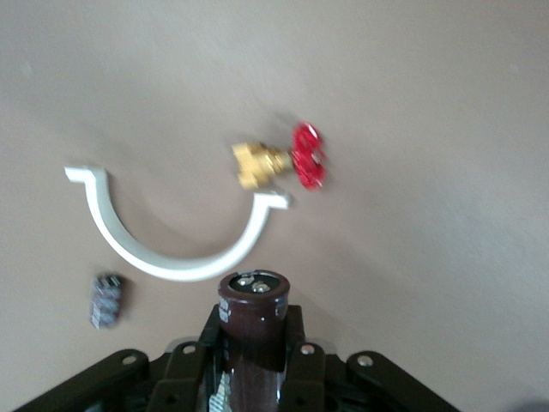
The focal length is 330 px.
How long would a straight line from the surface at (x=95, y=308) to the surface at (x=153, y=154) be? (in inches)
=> Around 6.5 inches.
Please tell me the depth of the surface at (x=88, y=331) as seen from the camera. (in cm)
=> I'd say 36.5 centimetres.
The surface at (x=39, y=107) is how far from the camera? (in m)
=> The camera is 0.304 metres from the surface at (x=39, y=107).
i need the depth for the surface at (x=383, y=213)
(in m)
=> The depth is 0.297 metres.
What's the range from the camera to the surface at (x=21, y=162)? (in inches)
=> Looks like 12.6 inches.
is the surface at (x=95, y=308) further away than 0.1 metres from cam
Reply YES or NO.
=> YES.
